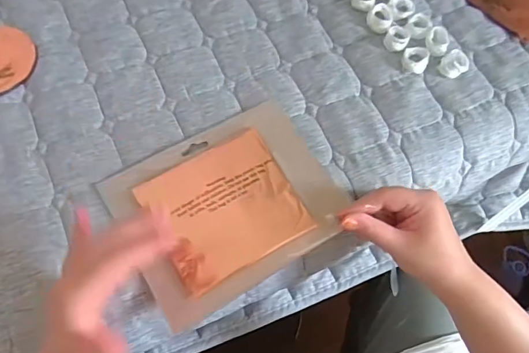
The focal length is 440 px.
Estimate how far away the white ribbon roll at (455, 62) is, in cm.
47.9
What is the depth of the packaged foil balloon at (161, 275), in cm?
41.7
